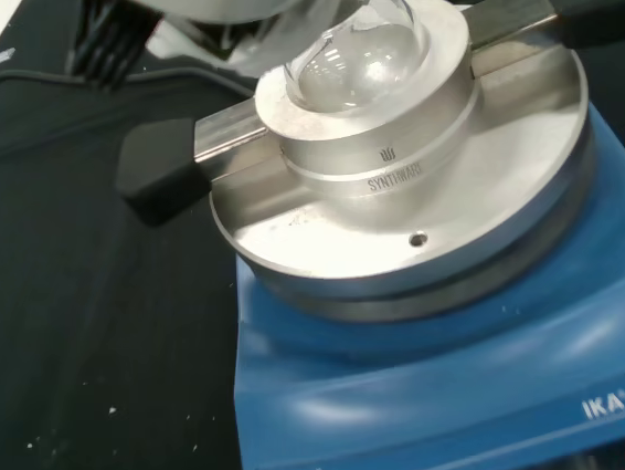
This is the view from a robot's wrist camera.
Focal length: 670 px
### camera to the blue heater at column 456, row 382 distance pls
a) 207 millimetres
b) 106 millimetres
a

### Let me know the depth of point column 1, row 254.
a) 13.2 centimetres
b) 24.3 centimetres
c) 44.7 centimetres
c

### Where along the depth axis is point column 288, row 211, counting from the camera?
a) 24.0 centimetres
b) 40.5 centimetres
a

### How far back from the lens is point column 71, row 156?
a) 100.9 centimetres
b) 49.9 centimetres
b

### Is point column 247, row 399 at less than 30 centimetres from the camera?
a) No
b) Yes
b

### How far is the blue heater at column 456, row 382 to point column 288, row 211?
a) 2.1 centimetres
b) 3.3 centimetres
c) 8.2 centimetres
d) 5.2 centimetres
c

